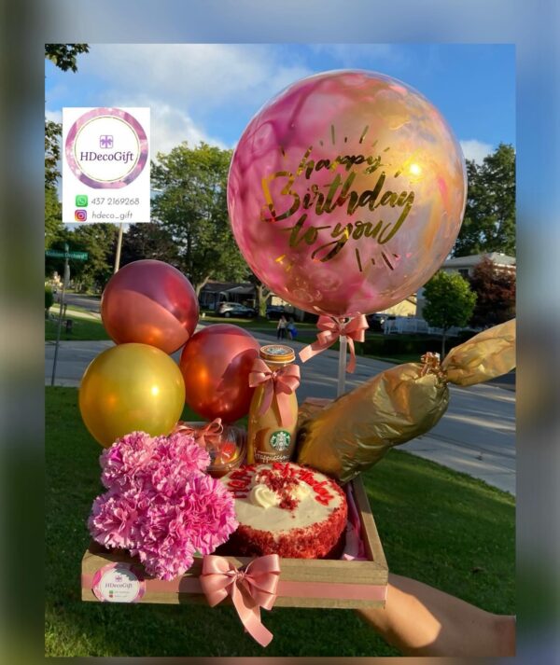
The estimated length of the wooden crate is 33 cm.
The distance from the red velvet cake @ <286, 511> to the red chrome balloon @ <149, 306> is 33 cm.
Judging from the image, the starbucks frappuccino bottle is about 16 cm long.
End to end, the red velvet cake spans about 15 cm.
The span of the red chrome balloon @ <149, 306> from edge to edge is 13 cm.
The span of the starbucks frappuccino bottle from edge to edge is 6 cm.
